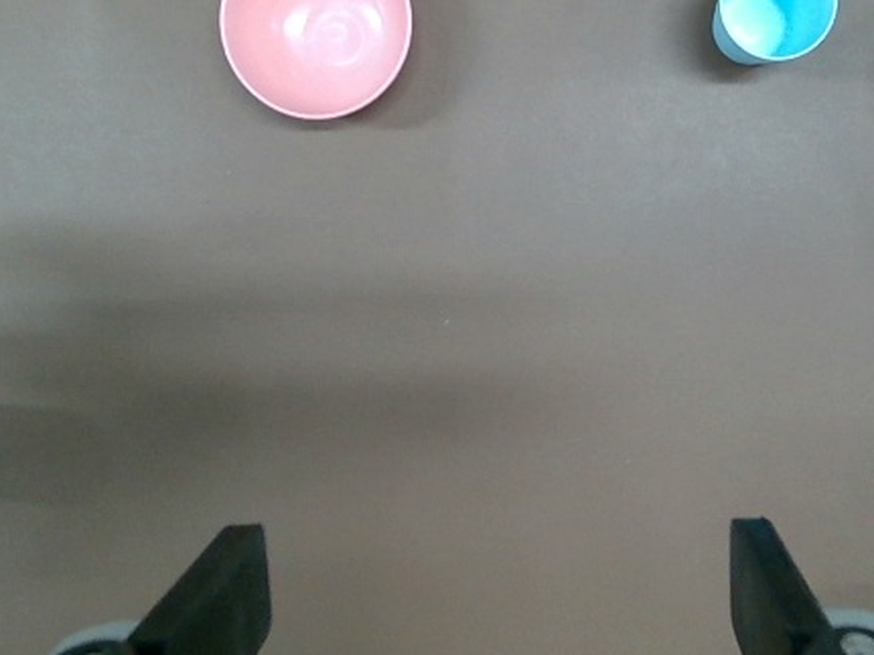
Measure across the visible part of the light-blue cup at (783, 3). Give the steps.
Physical size ≈ 8.6 cm
Edge pixels: (718, 3), (836, 3)
Apparent size = 836 - 718 = 118 px
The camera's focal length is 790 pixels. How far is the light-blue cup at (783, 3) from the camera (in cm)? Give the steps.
Distance from the camera = focal length * physical size / apparent size = 790 * 8.6 / 118 = 57.6 cm
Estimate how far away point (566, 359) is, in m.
0.60
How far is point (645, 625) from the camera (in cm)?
62.0
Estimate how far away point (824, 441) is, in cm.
60.6
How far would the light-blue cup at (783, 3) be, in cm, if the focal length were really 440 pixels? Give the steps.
Distance from the camera = focal length * physical size / apparent size = 440 * 8.6 / 118 = 32.1 cm
